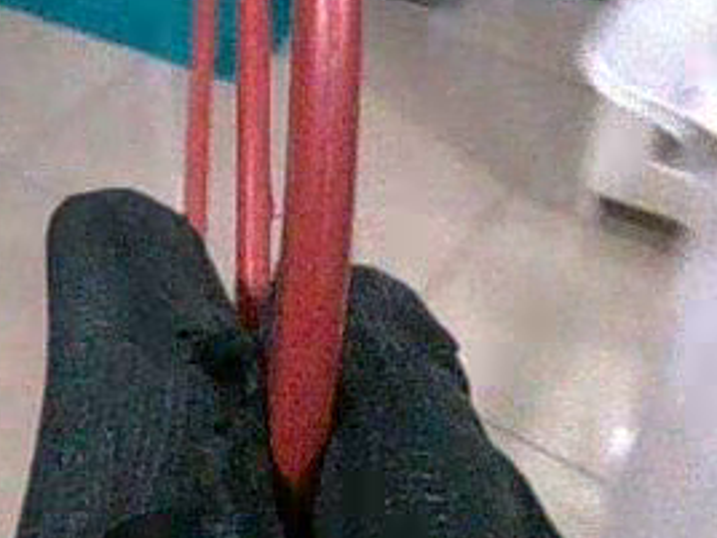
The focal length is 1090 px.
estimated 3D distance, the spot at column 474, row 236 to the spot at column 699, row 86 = 67.8 cm
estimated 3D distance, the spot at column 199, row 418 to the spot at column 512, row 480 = 2.3 cm
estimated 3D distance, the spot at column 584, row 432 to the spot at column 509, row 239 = 25.0 cm
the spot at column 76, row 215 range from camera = 9.7 cm
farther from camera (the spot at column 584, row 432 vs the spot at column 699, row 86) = the spot at column 584, row 432
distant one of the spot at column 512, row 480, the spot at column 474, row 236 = the spot at column 474, row 236
